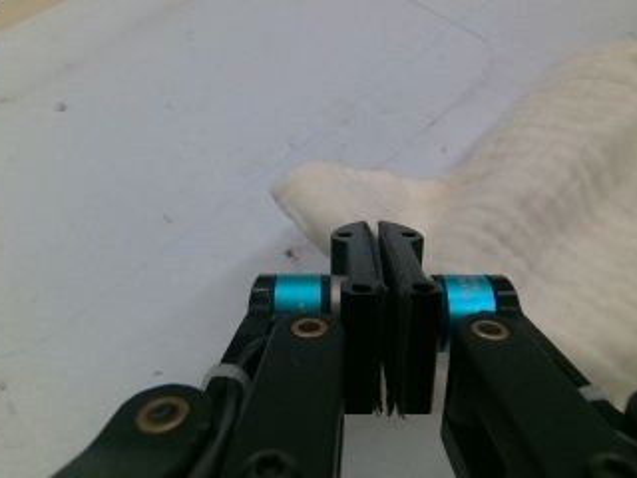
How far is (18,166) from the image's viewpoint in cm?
21.2

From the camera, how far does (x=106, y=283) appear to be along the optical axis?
17.5cm

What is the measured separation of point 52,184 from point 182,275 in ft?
0.283

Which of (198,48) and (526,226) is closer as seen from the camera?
(526,226)

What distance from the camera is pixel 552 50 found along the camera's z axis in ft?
0.752

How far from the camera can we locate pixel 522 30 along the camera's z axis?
23.9cm

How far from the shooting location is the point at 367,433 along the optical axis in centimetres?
14.0

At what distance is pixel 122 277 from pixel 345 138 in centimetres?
11.6

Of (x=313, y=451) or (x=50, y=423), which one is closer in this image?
(x=313, y=451)

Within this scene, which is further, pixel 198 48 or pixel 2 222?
pixel 198 48

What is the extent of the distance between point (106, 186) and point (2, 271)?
5.4 centimetres

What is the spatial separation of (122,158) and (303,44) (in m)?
0.117

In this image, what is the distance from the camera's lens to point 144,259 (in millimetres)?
180

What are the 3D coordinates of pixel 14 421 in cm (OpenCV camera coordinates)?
(-10.4, 6.3, 15.0)

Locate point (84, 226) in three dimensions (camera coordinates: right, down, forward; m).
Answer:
(-0.102, -0.006, 0.191)

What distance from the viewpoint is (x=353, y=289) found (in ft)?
0.264

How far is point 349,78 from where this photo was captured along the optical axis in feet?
0.748
